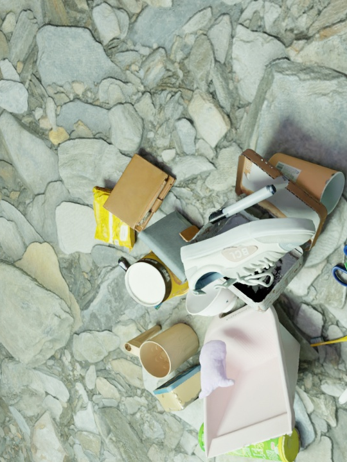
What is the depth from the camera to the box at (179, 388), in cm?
122.5
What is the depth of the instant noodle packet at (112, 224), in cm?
126.7
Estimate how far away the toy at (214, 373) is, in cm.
111.4
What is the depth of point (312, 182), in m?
0.96
